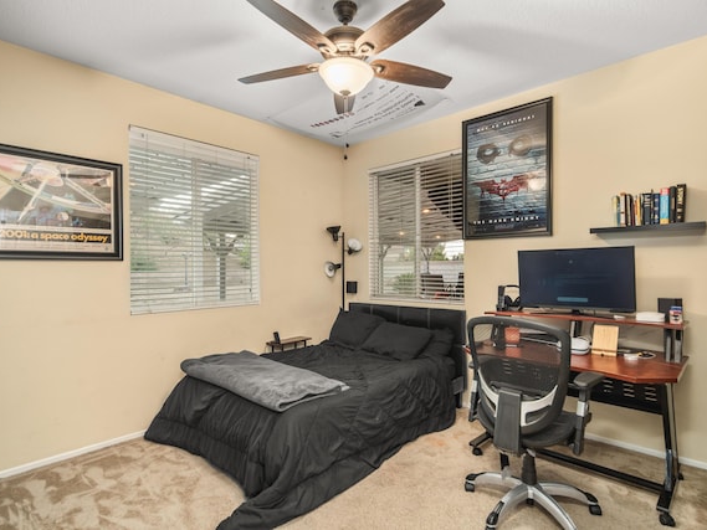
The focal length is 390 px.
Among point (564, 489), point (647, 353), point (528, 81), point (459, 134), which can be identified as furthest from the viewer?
point (459, 134)

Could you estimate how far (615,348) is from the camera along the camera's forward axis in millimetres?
2392

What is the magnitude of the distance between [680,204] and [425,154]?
2089 mm

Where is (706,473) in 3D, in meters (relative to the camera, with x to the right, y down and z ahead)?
(2.16, 1.28, 2.35)

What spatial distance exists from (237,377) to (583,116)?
122 inches

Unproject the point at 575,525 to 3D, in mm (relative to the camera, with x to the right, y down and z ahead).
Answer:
(1087, 1274, 1883)

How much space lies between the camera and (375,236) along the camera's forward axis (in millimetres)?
4333

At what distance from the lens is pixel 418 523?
193 cm

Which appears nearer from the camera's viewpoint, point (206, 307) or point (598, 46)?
point (598, 46)

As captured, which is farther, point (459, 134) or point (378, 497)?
point (459, 134)

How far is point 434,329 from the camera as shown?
365cm

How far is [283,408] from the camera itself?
219 cm

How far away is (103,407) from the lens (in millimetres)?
2808

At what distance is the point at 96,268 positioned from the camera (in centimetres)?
278

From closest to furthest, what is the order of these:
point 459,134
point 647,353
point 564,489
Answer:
point 564,489 < point 647,353 < point 459,134

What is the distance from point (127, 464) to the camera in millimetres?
2534

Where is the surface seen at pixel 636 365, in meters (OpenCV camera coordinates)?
(1.60, 0.57, 2.17)

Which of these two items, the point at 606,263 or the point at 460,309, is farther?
the point at 460,309

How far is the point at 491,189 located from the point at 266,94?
79.8 inches

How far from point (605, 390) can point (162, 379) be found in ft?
10.5

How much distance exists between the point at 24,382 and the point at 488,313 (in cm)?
330

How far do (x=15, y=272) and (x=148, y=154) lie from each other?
3.97ft

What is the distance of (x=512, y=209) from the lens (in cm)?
320
